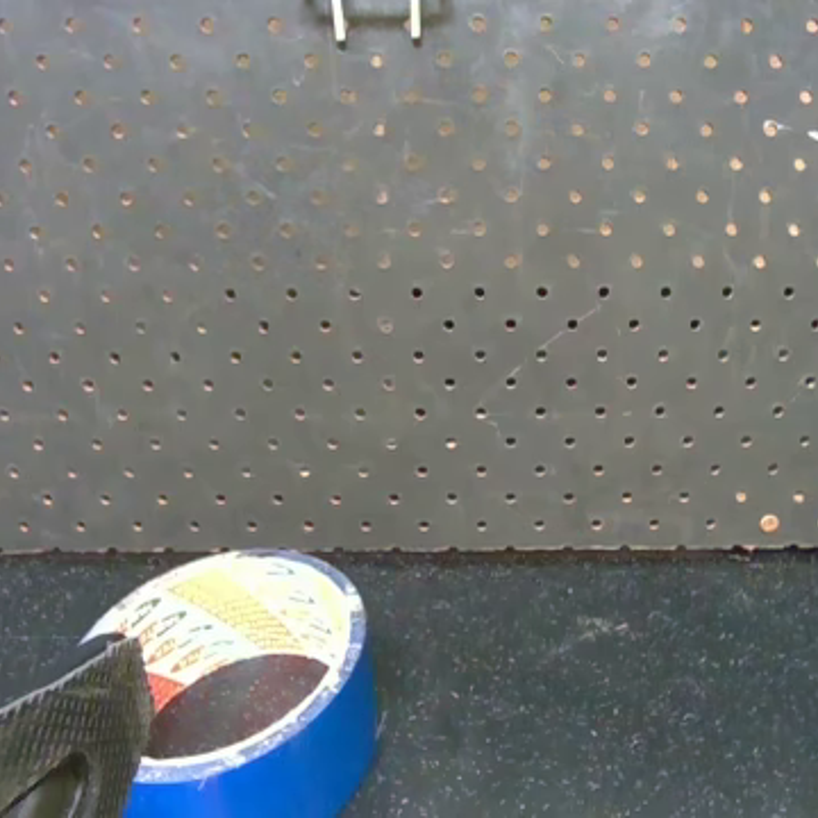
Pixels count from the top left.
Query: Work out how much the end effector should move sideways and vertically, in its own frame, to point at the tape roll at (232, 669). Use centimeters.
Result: To center the tape roll at (232, 669) on the tool axis, the gripper moves 10.1 cm left and 13.8 cm down.
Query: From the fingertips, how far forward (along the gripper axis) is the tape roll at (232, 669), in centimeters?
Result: Along where the gripper points, the separation between its tips and the tape roll at (232, 669) is 12.1 cm.
